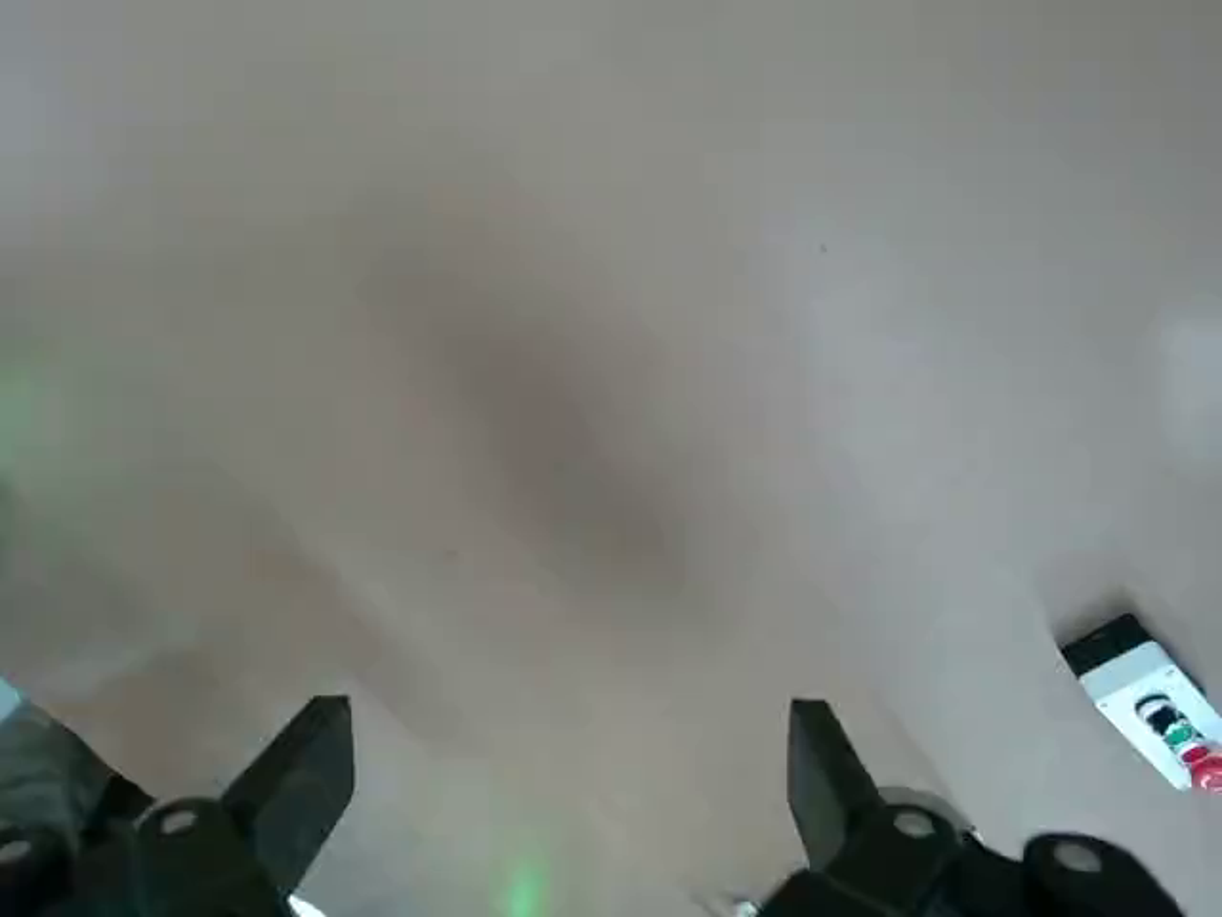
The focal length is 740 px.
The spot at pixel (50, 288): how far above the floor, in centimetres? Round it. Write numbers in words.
Zero centimetres.
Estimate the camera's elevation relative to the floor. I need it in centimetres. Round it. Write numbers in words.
Fifty-one centimetres.
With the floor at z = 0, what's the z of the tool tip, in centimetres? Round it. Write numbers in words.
Forty-one centimetres.
